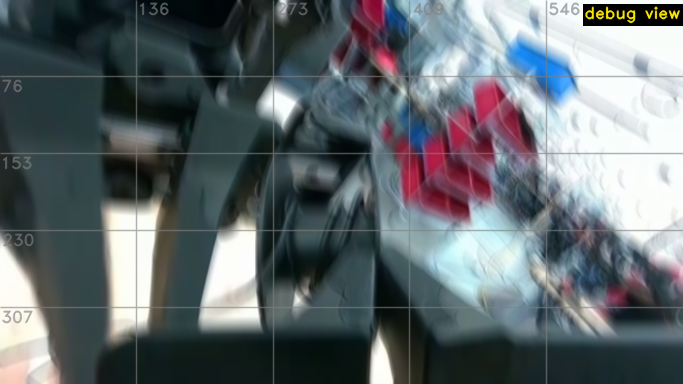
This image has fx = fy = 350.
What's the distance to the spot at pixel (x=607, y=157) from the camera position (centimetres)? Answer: 413 cm
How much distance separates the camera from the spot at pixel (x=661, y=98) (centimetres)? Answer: 340 cm
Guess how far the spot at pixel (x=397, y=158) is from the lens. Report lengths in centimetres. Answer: 360 cm
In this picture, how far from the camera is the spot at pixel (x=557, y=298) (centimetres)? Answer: 209 cm
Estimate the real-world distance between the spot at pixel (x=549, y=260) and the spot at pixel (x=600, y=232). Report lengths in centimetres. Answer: 72 cm
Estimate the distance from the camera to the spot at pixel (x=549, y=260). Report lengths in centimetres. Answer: 467 cm
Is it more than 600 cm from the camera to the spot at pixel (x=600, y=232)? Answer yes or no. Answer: no
